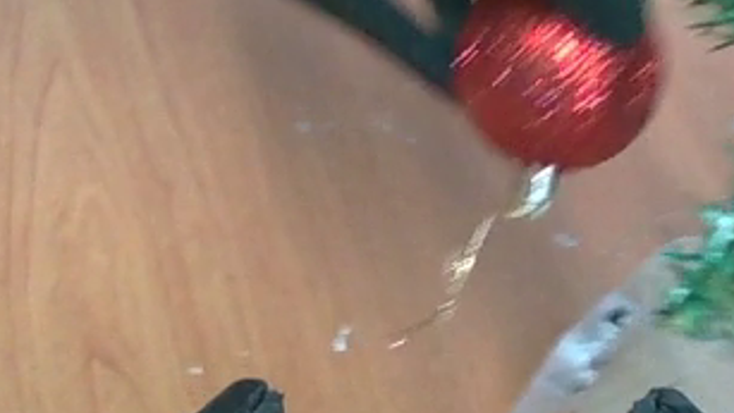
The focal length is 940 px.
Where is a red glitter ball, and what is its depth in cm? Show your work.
Pixel: (558, 96)
Opposite edges: (462, 34), (641, 129)
Span in pixels = √((641 - 462)² + (129 - 34)²) = 203 px
Real span ≈ 4.6 cm
Distance = focal length × real span / span in pixels = 940 × 4.6 / 203 = 21.3 cm
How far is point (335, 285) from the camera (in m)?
0.32
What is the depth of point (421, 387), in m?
0.32
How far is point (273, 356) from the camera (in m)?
0.29
